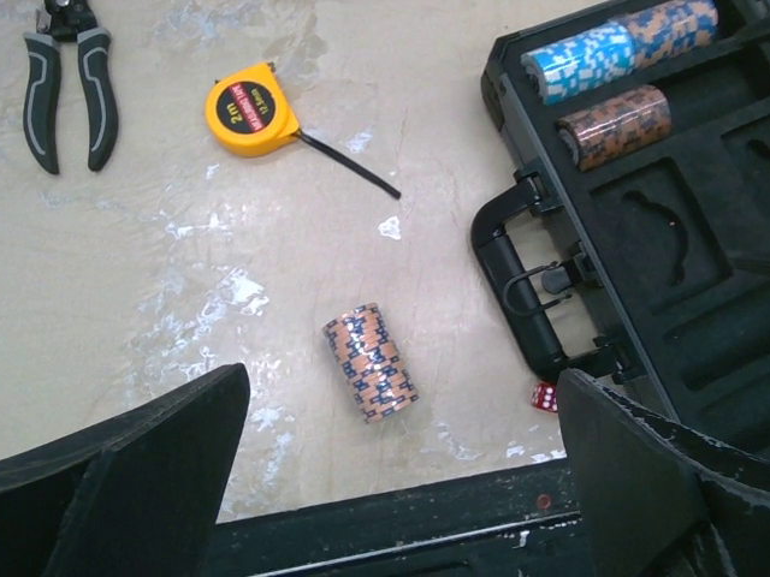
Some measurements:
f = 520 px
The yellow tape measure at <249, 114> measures 5.4 centimeters across.
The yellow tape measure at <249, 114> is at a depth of 35.7 centimeters.
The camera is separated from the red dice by 35.0 centimeters.
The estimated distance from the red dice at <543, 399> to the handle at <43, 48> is 42.4 centimeters.
